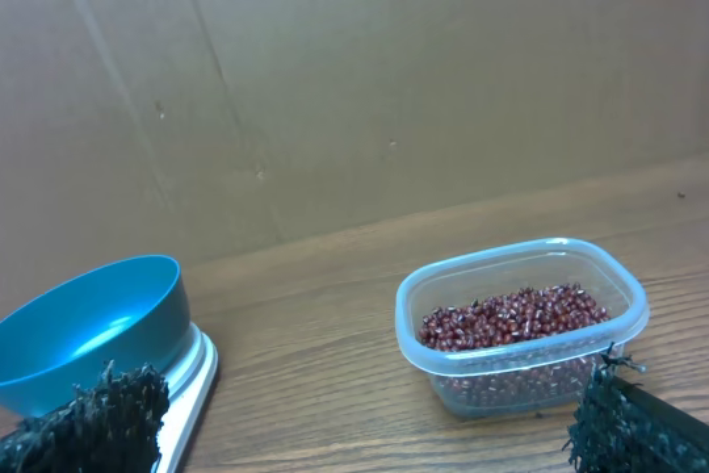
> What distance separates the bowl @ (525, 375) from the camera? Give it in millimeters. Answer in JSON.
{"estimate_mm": 261}
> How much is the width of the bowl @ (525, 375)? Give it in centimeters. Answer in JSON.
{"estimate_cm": 15.2}
